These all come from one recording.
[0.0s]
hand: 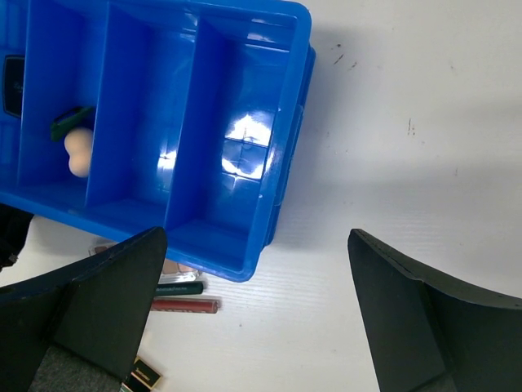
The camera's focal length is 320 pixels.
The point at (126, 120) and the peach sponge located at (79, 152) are 6 cm apart.
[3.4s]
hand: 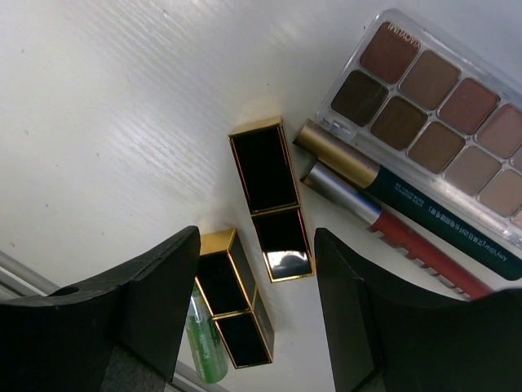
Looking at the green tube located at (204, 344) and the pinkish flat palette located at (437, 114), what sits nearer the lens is the pinkish flat palette.
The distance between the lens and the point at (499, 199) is 15 cm.
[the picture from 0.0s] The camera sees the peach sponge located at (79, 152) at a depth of 31 cm.
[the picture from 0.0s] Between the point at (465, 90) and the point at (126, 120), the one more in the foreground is the point at (465, 90).
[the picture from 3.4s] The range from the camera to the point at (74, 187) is 16 cm.
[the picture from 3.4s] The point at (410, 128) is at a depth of 14 cm.
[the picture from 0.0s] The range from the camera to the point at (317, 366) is 33 cm.
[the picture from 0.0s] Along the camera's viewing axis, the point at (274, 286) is 32 cm out.
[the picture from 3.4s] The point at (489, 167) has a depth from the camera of 14 cm.
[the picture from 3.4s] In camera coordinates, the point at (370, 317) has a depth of 7 cm.
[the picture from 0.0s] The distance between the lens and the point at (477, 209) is 27 cm.
